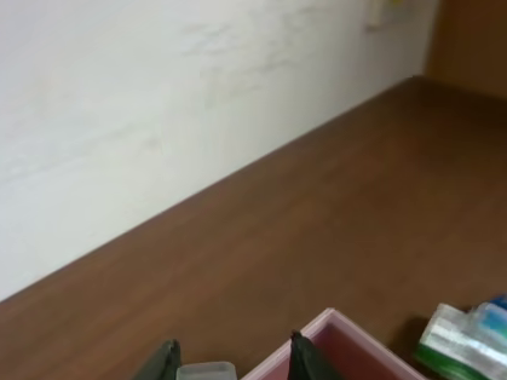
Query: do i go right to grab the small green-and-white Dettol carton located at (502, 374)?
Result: yes
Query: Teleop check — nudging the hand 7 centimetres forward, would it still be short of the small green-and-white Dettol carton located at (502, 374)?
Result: yes
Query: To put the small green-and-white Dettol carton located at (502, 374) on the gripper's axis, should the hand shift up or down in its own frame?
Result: down
